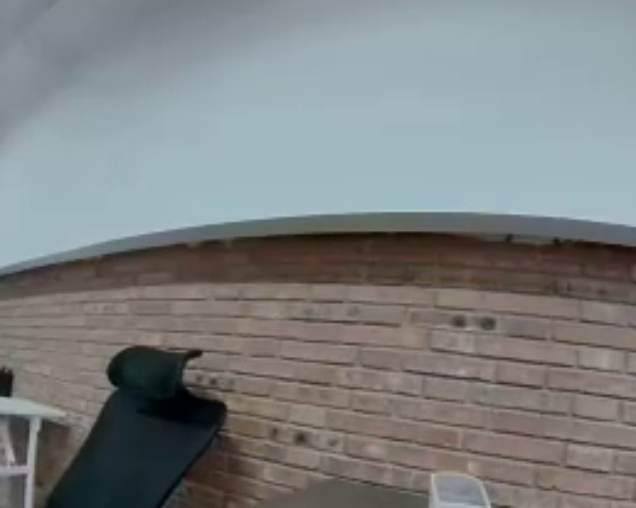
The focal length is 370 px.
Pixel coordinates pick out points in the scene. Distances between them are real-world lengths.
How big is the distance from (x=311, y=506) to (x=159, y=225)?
3.596 feet

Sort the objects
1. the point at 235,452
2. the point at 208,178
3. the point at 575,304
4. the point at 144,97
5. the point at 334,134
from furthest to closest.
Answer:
the point at 144,97
the point at 208,178
the point at 334,134
the point at 235,452
the point at 575,304

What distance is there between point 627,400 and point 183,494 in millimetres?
1342

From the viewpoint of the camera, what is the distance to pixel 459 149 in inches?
37.77

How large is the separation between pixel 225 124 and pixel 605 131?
1191 mm

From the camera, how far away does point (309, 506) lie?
23.11 inches

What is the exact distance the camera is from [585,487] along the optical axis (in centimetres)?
59.4

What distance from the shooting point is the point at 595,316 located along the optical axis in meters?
0.760

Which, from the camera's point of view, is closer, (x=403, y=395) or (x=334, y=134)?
(x=403, y=395)

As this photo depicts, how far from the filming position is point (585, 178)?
0.788 metres

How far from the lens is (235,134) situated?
136.0 centimetres

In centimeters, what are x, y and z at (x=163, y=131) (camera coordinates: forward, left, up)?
(159.0, 62.9, 52.1)

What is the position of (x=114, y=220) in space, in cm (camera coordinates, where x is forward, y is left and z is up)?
(150.9, 81.2, 16.8)

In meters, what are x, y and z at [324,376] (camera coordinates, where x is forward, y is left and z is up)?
(0.994, -0.011, -0.332)

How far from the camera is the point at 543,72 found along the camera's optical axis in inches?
38.06

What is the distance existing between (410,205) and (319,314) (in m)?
0.396

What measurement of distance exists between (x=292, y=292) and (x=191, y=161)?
64.7cm

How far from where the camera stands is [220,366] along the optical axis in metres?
1.160

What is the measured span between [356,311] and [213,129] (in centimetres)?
88.4

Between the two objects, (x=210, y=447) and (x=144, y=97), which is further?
(x=144, y=97)

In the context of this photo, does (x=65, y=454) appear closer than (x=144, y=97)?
Yes

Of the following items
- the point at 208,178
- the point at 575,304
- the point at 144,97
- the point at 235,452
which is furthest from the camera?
the point at 144,97

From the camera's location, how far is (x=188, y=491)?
1.029 meters
